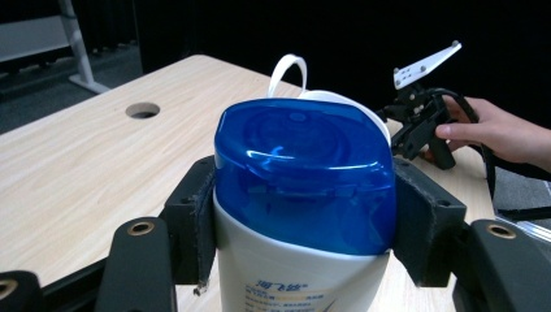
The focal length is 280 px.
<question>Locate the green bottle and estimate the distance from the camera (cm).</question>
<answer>not in view</answer>
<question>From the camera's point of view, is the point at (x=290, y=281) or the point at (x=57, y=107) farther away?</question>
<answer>the point at (x=57, y=107)</answer>
